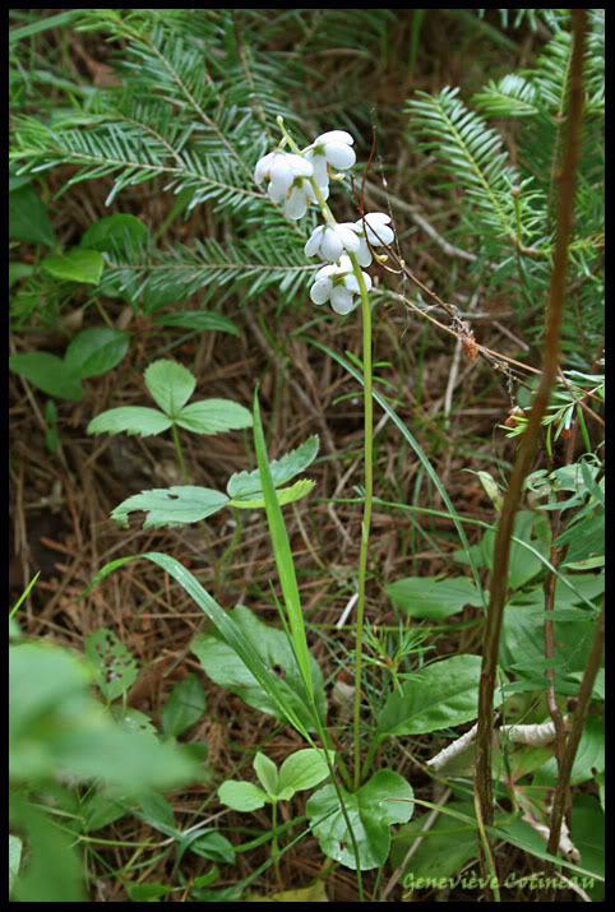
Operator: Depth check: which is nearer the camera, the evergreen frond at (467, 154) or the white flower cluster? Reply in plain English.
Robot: The white flower cluster is closer.
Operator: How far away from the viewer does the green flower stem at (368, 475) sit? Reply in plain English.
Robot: Roughly 13.3in.
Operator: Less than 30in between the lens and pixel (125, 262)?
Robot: Yes.
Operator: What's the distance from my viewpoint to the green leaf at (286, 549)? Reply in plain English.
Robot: Approximately 12.6in.
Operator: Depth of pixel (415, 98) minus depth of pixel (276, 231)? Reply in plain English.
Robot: I'd say 5.3in.
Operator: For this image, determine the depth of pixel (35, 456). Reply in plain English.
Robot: I'd estimate 20.8in.
